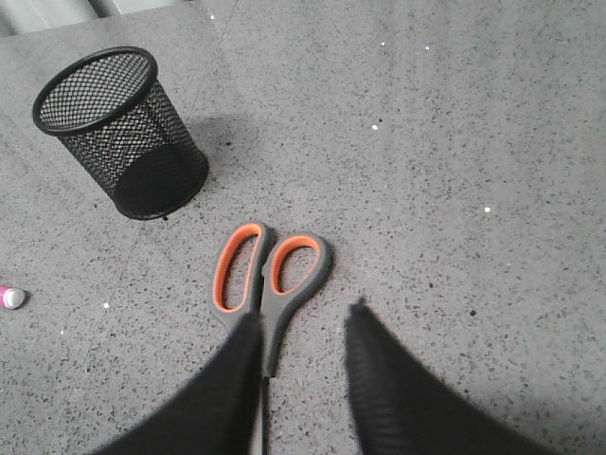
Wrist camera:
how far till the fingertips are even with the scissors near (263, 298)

About 146 millimeters.

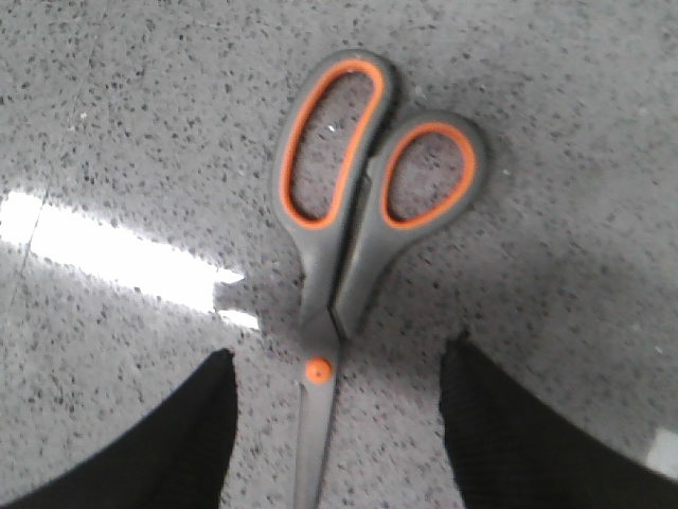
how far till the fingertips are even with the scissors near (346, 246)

About 88 millimeters.

